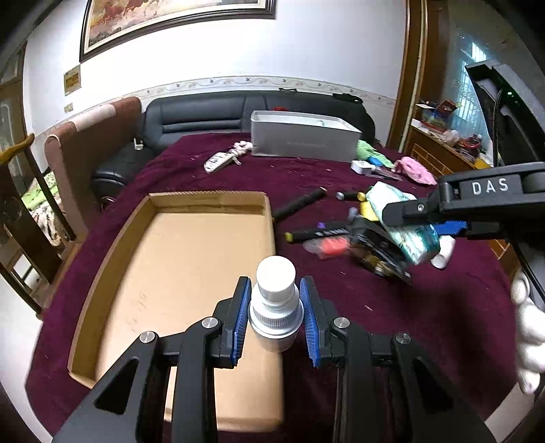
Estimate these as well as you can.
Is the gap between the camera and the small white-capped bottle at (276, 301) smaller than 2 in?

no

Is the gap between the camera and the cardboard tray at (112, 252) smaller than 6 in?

no

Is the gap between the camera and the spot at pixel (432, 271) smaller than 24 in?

yes

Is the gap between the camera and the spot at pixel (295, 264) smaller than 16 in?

yes

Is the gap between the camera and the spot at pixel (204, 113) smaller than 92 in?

yes

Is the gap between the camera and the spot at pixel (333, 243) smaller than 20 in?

yes

